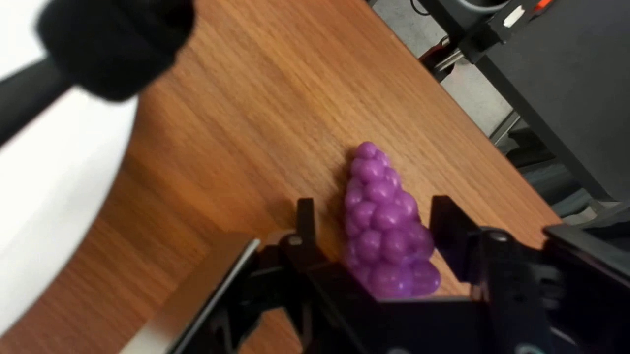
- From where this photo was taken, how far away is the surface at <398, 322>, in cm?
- About 8.3 cm
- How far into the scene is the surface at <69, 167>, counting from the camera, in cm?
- About 9.3 cm
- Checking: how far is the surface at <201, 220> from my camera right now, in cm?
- About 17.0 cm
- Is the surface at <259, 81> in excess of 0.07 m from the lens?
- Yes
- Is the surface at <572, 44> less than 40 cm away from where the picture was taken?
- Yes
